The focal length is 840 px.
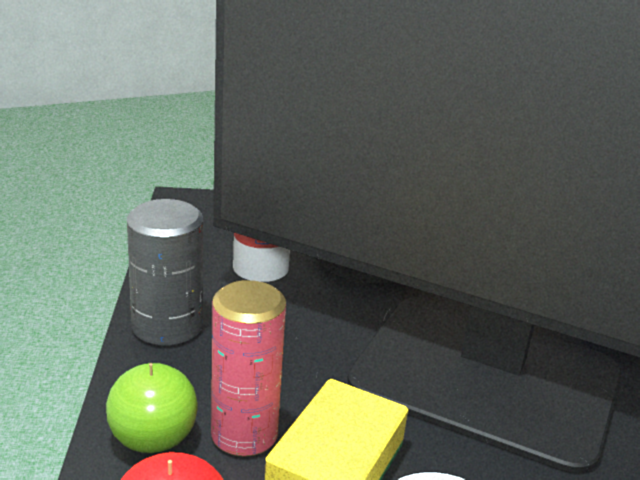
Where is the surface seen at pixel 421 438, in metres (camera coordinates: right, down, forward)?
(0.083, 0.163, 0.685)

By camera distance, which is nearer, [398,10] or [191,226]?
[398,10]

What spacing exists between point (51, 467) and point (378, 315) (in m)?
0.990

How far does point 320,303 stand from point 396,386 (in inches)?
6.00

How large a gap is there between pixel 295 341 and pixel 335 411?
0.151 metres

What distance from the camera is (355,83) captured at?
689mm

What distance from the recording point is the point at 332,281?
2.907 feet

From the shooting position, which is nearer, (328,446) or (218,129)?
(328,446)

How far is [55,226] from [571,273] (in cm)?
194.0

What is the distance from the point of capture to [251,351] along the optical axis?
1.963ft

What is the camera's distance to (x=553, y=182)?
651 millimetres

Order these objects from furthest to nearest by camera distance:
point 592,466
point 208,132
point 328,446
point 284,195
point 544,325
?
point 208,132, point 284,195, point 544,325, point 592,466, point 328,446

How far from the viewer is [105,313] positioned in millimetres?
2016

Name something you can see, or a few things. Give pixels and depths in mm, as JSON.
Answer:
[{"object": "can", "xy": [165, 271], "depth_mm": 723}]

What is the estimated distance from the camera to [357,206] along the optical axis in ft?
2.423

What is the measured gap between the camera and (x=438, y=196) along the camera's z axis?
0.699 metres

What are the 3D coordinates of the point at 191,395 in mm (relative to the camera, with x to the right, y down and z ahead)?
(-98, 119, 639)

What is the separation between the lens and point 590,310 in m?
0.683
